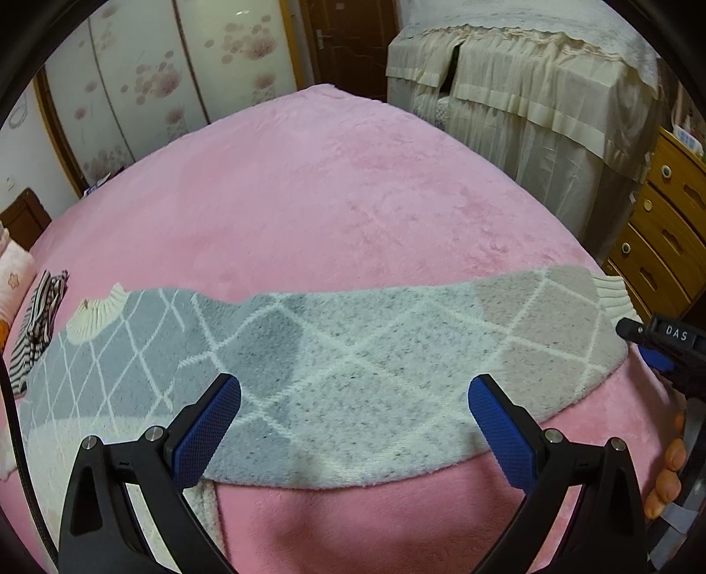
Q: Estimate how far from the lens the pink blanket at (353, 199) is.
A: I'd say 30.8 cm.
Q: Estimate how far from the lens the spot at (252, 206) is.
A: I'd say 34.3 cm.
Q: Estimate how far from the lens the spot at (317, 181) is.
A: I'd say 35.1 cm.
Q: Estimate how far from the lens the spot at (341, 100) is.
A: I'd say 69.3 cm.
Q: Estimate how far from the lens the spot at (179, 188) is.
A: I'd say 47.6 cm.
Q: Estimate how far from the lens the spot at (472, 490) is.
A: I'd say 12.4 cm.
